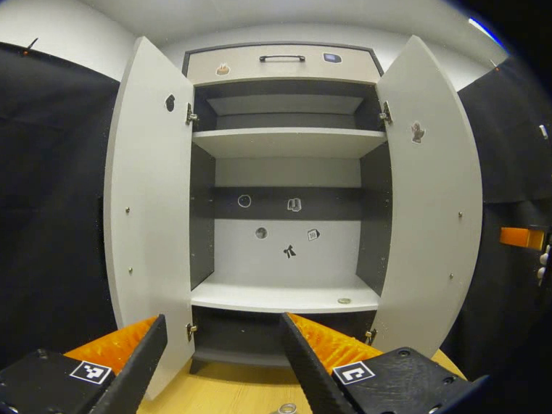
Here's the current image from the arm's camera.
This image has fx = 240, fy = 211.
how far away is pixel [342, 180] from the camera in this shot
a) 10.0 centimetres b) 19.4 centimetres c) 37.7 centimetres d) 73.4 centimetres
d
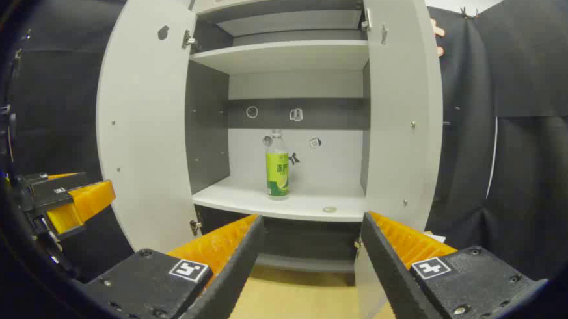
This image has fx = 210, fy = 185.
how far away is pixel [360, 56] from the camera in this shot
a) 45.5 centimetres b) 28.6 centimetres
a
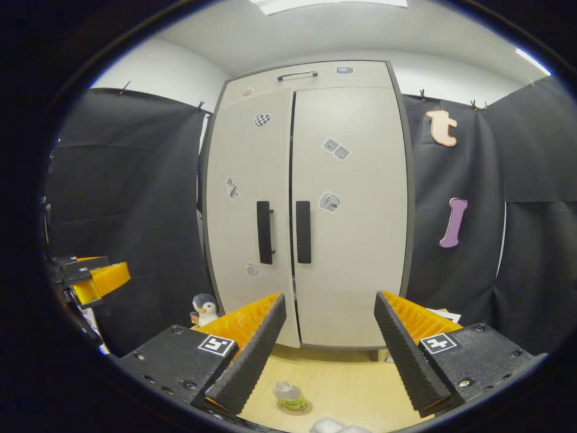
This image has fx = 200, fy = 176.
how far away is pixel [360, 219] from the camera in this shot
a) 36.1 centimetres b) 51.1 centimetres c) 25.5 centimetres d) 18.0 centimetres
a
